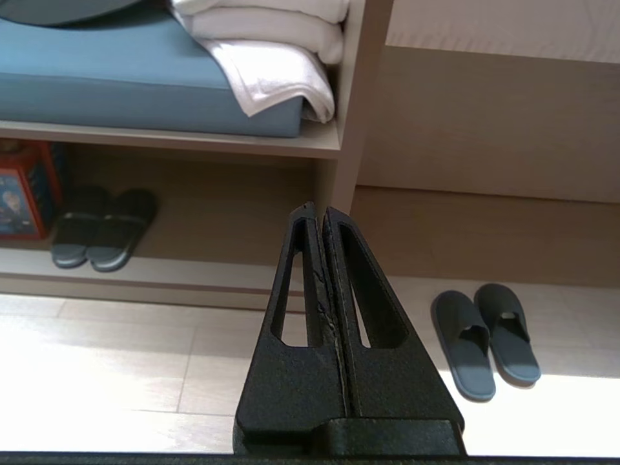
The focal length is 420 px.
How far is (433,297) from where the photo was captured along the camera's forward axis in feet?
3.399

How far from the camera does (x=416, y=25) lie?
0.569 metres

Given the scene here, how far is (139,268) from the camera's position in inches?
35.99

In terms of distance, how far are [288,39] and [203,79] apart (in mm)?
171

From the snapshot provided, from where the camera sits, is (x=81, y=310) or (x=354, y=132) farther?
(x=81, y=310)

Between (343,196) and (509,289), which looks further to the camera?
(509,289)

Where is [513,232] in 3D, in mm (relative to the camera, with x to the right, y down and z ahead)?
(596, -1, 1251)

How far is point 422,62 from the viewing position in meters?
1.099

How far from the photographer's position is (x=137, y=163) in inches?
47.19

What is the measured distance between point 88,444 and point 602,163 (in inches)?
59.76

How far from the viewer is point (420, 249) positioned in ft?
3.796

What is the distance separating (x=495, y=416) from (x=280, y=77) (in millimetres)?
746

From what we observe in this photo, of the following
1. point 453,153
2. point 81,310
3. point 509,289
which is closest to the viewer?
point 81,310

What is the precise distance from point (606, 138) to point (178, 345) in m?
1.306

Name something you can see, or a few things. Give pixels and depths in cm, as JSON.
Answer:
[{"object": "upright side panel", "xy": [354, 130], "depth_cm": 67.1}, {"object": "slippers", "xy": [486, 340], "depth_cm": 92.1}]

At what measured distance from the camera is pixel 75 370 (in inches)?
31.32

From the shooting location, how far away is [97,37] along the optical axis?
71.9cm

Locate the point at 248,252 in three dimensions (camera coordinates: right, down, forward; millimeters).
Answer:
(-146, 46, 984)
